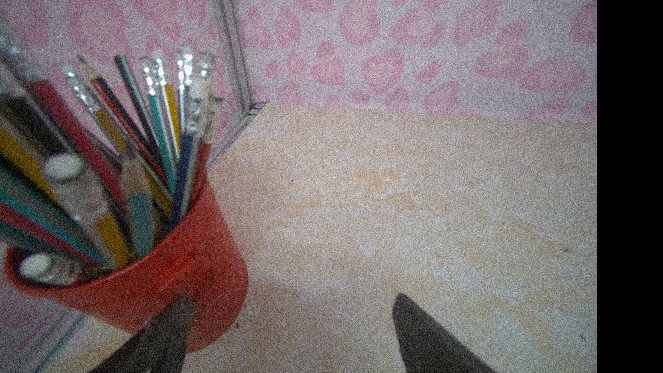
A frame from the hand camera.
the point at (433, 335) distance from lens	2.7 in.
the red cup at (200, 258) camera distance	4.4 in.
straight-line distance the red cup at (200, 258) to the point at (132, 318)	1.7 in.
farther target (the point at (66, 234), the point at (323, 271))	The point at (323, 271).
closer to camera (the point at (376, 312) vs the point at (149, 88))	The point at (149, 88).
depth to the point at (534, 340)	5.9 in.
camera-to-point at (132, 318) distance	4.2 in.
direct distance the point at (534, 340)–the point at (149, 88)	12.0 in.
